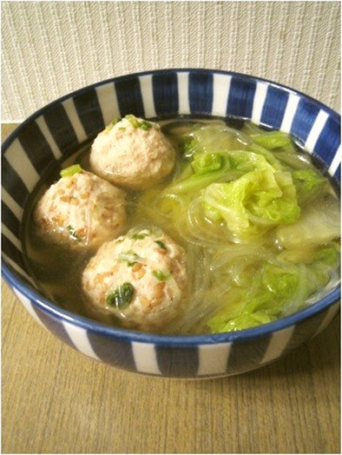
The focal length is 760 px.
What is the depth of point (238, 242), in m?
0.314
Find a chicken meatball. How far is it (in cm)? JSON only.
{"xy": [138, 279], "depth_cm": 28.1}
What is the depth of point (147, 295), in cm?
27.9
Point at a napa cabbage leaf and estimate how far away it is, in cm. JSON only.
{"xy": [278, 292], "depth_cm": 29.2}
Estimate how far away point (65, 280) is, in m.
0.304
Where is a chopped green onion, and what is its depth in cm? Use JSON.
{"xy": [121, 296], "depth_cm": 28.1}
